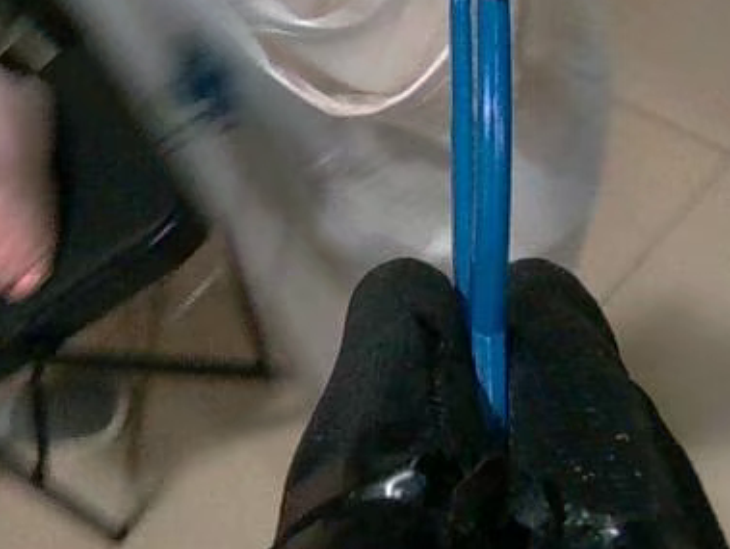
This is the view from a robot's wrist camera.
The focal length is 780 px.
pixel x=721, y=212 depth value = 88.8cm.
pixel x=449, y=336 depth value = 7.3cm.
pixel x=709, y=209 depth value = 89.6cm.
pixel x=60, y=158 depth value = 86.0cm.
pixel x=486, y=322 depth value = 7.6cm.
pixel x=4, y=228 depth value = 74.4cm.
